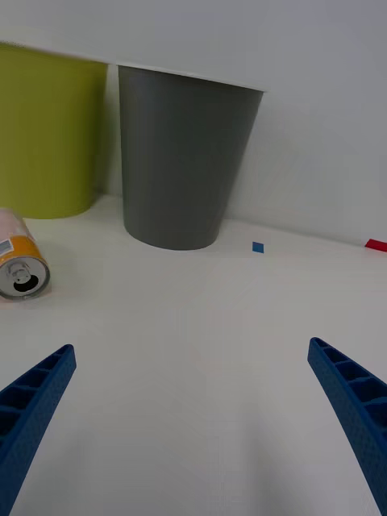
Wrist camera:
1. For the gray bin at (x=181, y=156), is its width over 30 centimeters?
no
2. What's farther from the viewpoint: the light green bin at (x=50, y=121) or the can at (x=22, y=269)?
light green bin
